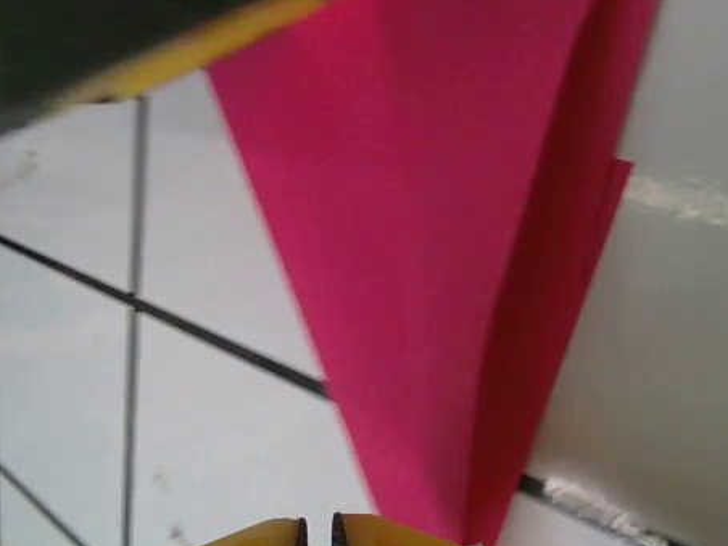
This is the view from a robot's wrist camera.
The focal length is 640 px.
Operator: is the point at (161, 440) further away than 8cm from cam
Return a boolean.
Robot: true
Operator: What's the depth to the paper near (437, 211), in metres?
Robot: approximately 0.115m
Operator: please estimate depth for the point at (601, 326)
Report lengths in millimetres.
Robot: approximately 102mm
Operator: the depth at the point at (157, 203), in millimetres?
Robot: approximately 166mm
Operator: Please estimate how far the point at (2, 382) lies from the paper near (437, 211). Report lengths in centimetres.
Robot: approximately 20.8cm
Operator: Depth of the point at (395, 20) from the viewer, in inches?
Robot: approximately 4.5in
